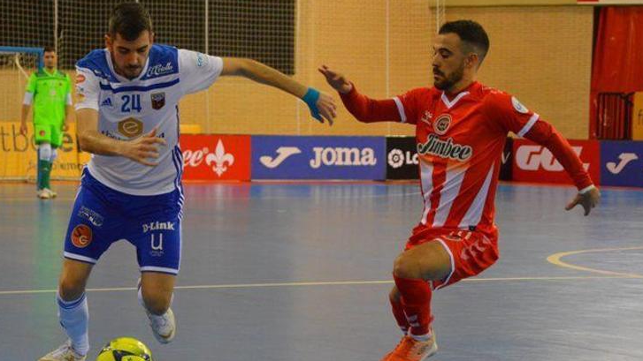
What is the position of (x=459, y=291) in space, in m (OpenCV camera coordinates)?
(1.12, 0.90, 9.79)

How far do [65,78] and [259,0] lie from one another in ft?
32.7

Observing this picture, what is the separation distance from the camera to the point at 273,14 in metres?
29.4

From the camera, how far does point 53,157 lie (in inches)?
787

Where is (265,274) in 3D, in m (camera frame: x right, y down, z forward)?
(-0.49, 0.83, 10.62)

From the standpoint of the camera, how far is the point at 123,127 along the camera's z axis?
652 centimetres

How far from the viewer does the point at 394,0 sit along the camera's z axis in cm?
3077

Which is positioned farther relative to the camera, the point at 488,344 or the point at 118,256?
the point at 118,256

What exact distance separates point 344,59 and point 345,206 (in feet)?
38.2

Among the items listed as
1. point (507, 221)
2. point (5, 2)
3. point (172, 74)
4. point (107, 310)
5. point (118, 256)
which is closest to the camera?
point (172, 74)

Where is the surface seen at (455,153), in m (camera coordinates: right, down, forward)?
(0.77, -0.16, 6.92)

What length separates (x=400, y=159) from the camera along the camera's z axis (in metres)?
27.8

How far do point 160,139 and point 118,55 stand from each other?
67 centimetres

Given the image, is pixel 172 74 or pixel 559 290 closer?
pixel 172 74

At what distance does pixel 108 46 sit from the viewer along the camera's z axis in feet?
20.9

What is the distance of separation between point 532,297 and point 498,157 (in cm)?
279

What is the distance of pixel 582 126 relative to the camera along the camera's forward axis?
32.4 m

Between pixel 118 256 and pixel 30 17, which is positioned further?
pixel 30 17

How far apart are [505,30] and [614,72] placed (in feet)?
10.4

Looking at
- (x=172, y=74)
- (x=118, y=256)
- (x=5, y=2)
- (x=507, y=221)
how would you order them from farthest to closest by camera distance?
1. (x=5, y=2)
2. (x=507, y=221)
3. (x=118, y=256)
4. (x=172, y=74)

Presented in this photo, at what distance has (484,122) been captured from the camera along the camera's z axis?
22.6 ft

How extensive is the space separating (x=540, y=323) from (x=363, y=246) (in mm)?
4990

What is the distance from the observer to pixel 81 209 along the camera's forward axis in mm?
6641
